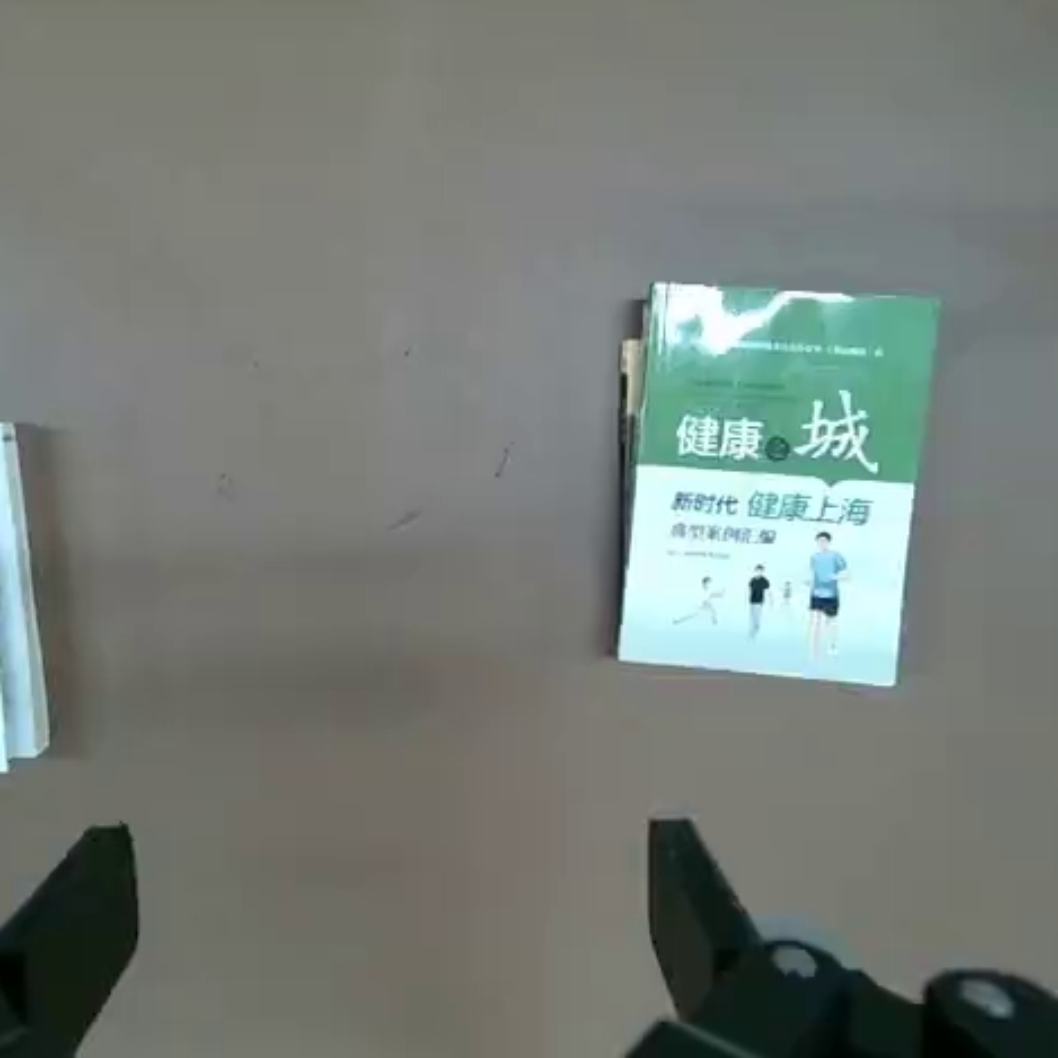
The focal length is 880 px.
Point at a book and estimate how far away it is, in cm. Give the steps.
Position in the image: (777, 413)
Edges: (749, 670), (785, 291)
Apparent size = sqrt((785 - 749)^2 + (670 - 291)^2) = 381 px
Physical size ≈ 23.8 cm
Depth = focal length * physical size / apparent size = 880 * 23.8 / 381 = 55.0 cm
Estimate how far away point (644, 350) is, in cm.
54.8
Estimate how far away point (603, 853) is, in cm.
61.5
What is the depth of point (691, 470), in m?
0.55
